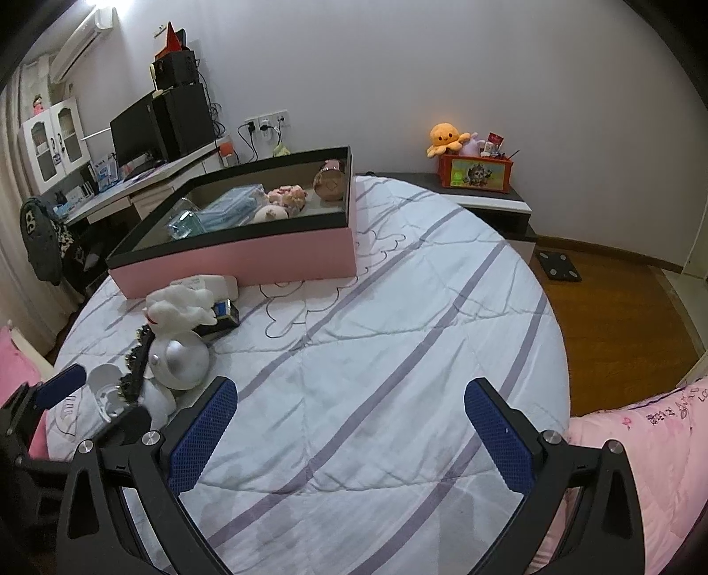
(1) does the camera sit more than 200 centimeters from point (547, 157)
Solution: No
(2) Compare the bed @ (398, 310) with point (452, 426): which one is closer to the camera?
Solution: Point (452, 426)
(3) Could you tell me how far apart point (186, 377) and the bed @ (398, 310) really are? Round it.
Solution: Approx. 15 centimeters
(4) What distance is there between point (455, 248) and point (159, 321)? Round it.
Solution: Approx. 25 centimeters
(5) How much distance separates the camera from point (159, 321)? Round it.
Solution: Approx. 14 centimeters
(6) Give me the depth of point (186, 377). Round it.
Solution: Approx. 15 centimeters
